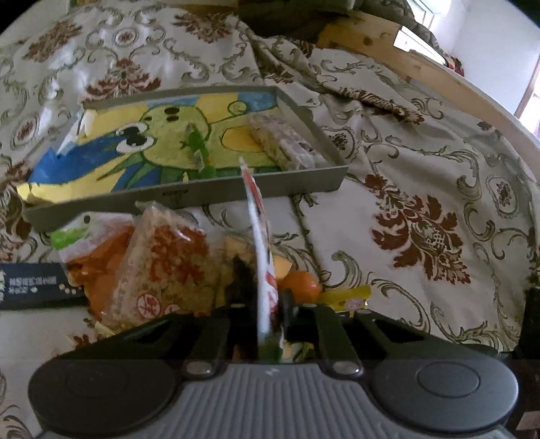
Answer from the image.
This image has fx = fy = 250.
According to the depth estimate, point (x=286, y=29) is 55.9 cm from the camera.
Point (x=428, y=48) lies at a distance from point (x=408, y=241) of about 67.9 cm.
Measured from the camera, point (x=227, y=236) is 22.1 cm away.
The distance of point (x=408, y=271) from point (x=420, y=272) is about 1.7 cm.
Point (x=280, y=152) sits 27.1 cm from the camera.
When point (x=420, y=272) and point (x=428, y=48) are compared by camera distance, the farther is point (x=428, y=48).
